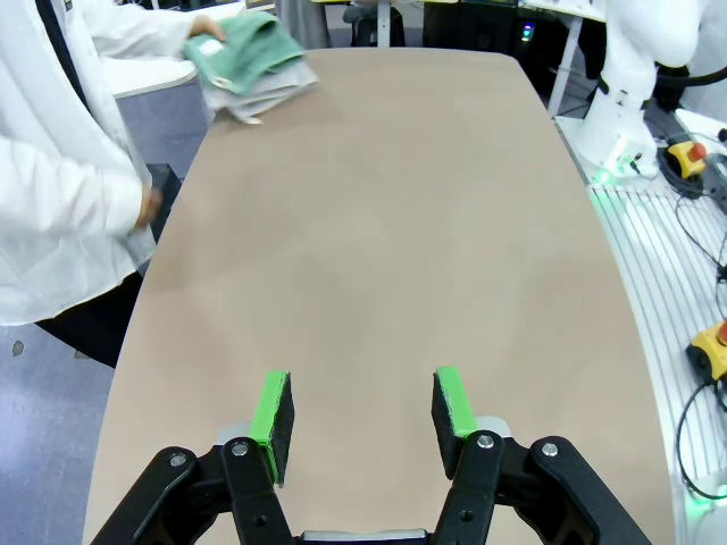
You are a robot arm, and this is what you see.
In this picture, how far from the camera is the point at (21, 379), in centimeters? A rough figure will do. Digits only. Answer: 129
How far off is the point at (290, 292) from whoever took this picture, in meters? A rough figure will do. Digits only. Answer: 0.45
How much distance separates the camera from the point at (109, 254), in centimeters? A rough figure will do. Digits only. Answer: 50
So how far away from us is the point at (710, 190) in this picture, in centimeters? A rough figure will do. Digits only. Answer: 75
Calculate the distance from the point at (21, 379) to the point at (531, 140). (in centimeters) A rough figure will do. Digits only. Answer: 198
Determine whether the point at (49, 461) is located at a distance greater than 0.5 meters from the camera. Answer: yes
